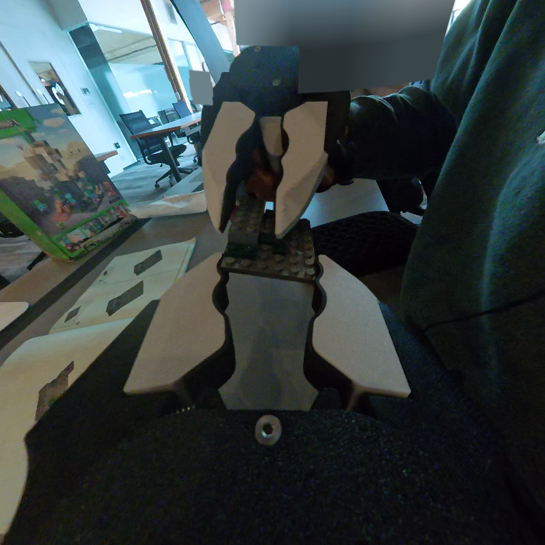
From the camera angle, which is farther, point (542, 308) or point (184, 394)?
point (542, 308)

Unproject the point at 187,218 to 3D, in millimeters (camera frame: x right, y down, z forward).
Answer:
(-211, -133, 565)

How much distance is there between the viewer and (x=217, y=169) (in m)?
0.134

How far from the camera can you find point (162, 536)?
36mm

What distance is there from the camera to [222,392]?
218 millimetres

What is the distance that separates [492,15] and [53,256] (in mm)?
776

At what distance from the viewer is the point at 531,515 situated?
0.112 meters

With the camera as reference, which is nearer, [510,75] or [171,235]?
[510,75]

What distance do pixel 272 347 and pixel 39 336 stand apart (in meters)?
0.314

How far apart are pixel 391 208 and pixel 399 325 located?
1.162m

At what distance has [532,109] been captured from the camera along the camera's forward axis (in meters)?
0.131

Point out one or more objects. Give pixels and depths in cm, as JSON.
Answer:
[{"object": "grey plate", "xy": [283, 261], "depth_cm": 12.2}, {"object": "long grey brick", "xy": [246, 224], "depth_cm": 12.9}]

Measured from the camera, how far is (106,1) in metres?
4.462

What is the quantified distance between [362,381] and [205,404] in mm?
42

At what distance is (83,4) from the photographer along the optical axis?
13.498ft

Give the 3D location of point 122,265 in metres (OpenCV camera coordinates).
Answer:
(-0.291, -0.013, 0.443)

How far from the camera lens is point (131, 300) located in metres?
0.347

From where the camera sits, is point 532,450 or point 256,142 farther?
point 256,142
